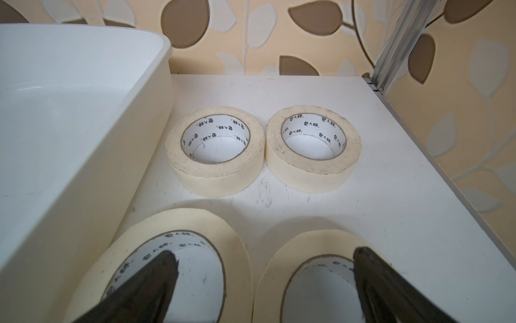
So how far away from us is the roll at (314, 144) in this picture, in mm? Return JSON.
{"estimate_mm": 268}
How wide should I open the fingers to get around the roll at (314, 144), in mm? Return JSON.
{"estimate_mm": 105}
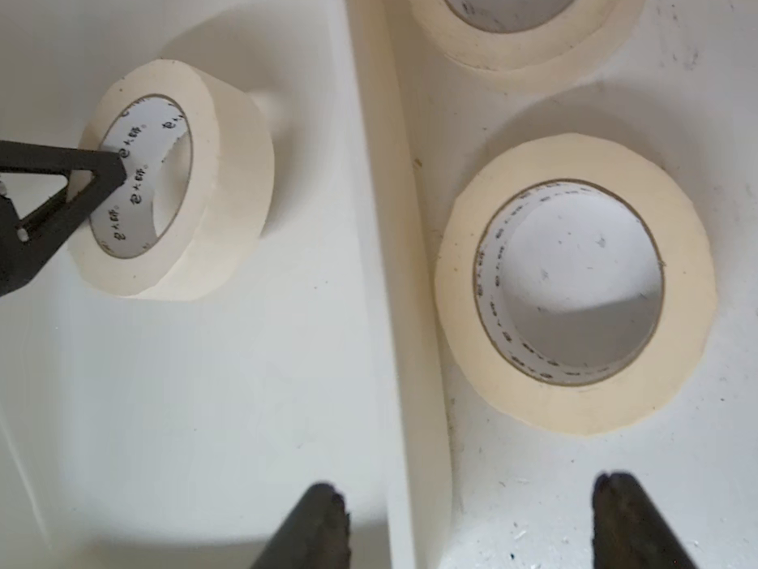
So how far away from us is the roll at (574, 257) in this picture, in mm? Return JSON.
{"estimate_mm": 263}
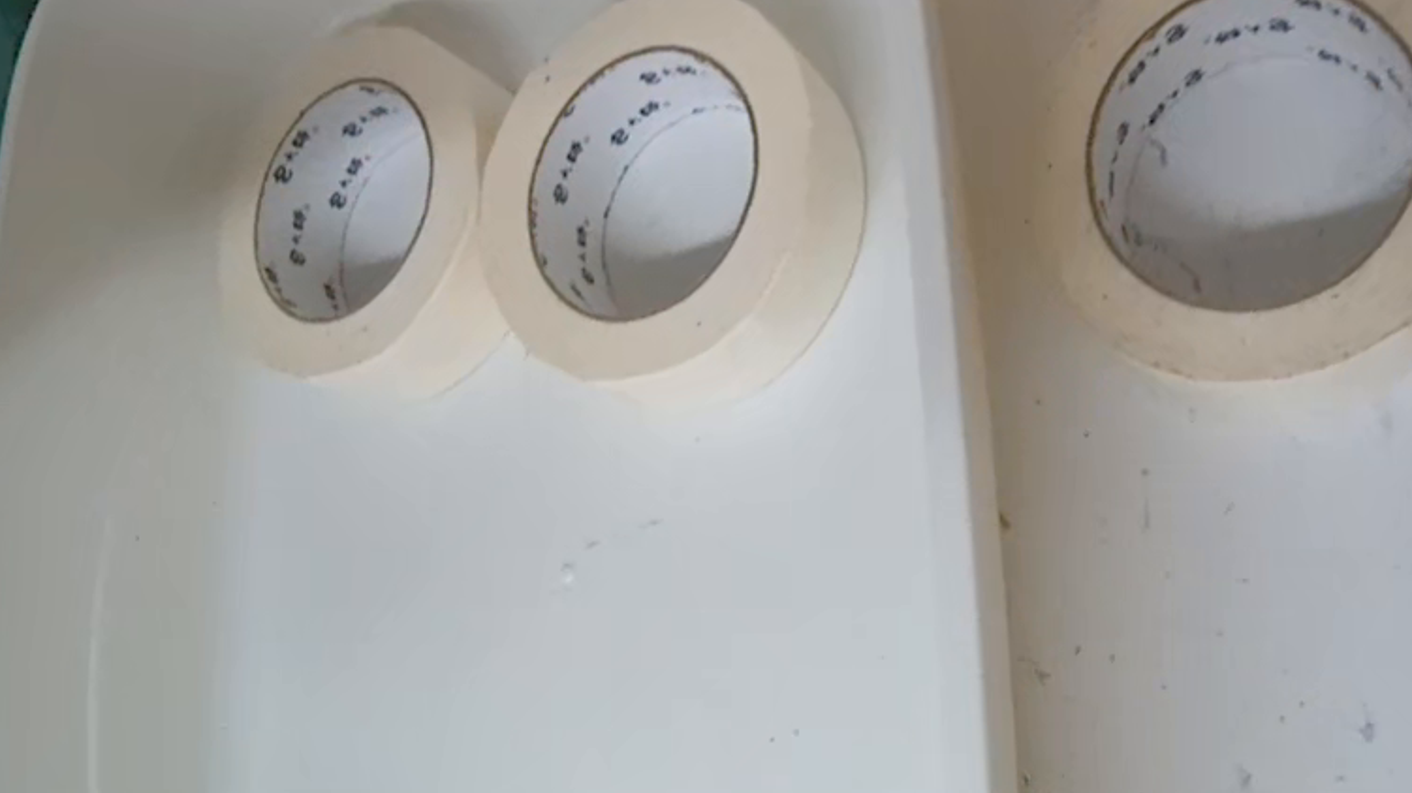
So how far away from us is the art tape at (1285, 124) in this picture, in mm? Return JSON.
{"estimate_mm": 340}
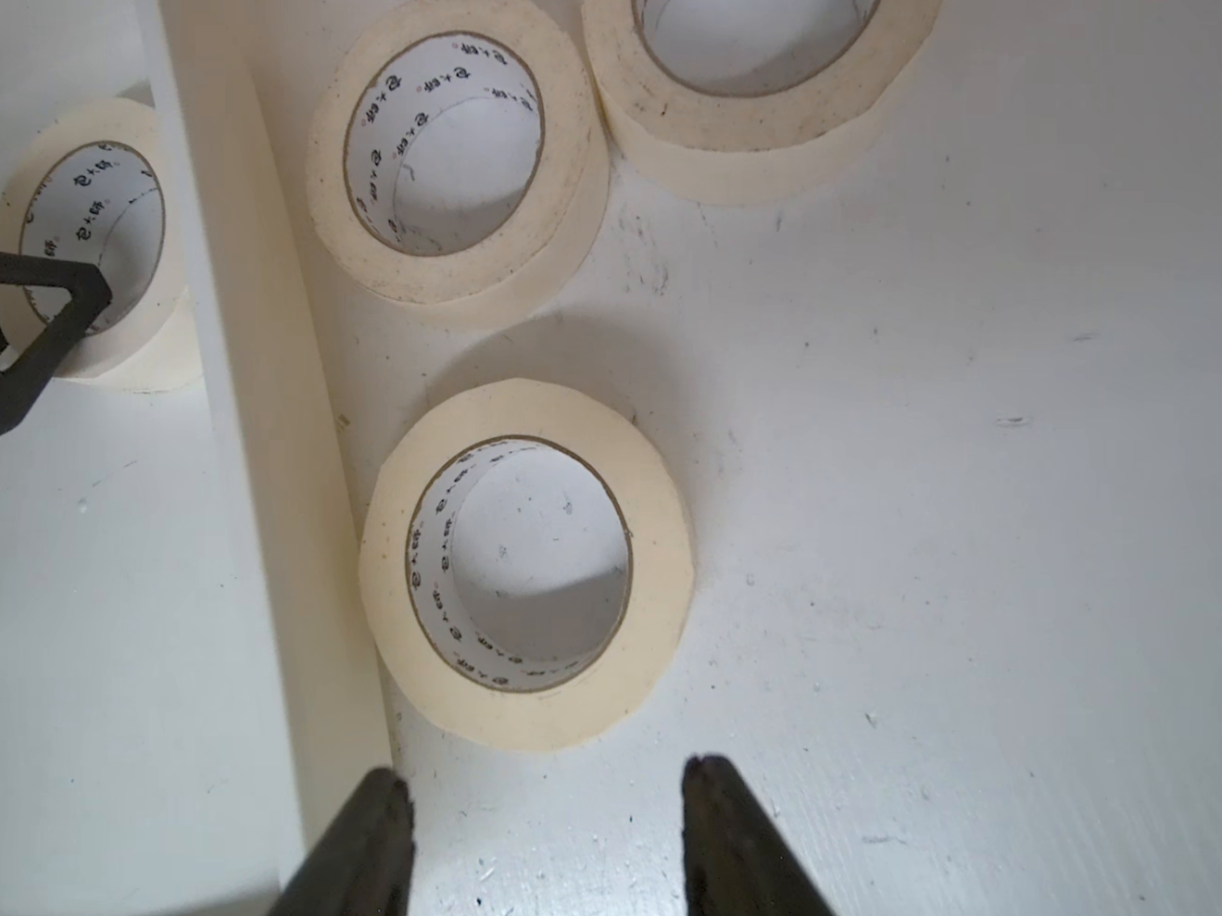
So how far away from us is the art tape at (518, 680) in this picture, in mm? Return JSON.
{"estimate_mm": 218}
